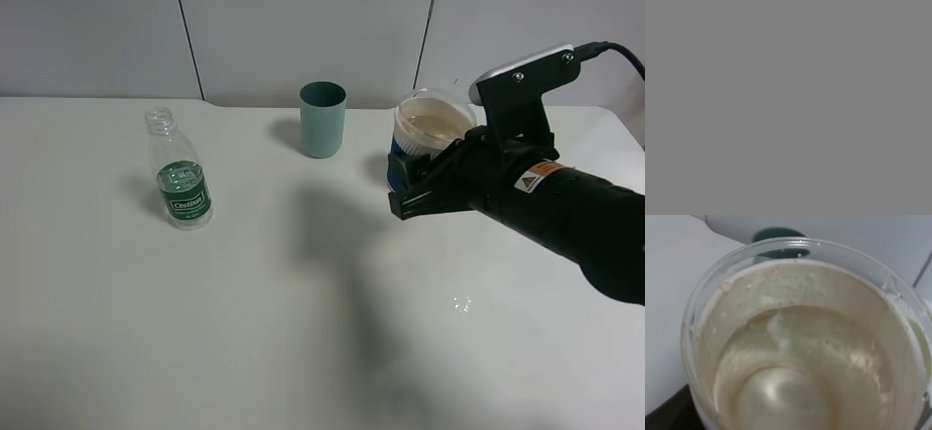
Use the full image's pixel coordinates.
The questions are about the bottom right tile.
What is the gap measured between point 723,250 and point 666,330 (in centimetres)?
21.8

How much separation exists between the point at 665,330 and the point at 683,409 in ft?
0.969

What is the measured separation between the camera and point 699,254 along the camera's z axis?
49.1 centimetres

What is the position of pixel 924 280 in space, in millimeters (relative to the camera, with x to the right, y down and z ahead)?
(229, -71, 467)

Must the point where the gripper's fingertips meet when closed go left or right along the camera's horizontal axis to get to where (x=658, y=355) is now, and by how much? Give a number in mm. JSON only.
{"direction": "left", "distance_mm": 157}

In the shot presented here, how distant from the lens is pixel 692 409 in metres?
0.091

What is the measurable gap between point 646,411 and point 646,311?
0.149m

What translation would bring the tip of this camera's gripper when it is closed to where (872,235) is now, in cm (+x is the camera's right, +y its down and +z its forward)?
(13.4, -17.5, 33.3)

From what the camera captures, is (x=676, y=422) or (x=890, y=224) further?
(x=890, y=224)

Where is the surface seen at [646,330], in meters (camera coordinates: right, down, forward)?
(-0.180, 0.010, 0.347)

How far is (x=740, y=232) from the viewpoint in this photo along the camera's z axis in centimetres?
54.3

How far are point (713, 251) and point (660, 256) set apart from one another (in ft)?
0.299

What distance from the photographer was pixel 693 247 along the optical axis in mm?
503

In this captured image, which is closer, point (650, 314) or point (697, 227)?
point (650, 314)

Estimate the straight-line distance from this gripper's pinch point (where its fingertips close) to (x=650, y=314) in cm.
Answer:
31.6

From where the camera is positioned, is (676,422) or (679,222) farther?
(679,222)

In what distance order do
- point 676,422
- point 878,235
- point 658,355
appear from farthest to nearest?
point 878,235 > point 658,355 > point 676,422

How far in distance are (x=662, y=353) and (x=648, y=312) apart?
0.077 m

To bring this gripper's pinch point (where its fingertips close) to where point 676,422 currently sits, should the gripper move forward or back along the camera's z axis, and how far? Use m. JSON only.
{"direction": "back", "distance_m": 0.041}

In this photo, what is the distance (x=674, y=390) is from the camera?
0.977 feet

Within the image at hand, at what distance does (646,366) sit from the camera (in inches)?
12.26

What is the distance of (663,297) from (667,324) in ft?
0.188

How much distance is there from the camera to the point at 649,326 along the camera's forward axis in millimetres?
353

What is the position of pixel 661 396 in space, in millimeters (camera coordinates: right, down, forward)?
(-135, 77, 289)

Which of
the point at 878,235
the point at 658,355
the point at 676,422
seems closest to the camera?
the point at 676,422

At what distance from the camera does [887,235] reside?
0.444 m

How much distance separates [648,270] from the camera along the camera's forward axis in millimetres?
436
